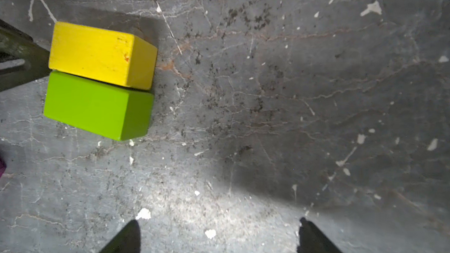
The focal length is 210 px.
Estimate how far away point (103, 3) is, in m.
0.161
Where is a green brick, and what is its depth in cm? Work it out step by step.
Pixel: (104, 108)
Opposite edges: (91, 132), (103, 83)
Size in pixels = √((103 − 91)² + (132 − 83)²) = 50 px
Real size ≈ 2.9 cm
Distance from the camera = focal length × real size ÷ size in pixels = 210 × 2.9 ÷ 50 = 12.2 cm
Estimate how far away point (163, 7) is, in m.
0.151
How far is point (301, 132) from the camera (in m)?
0.133
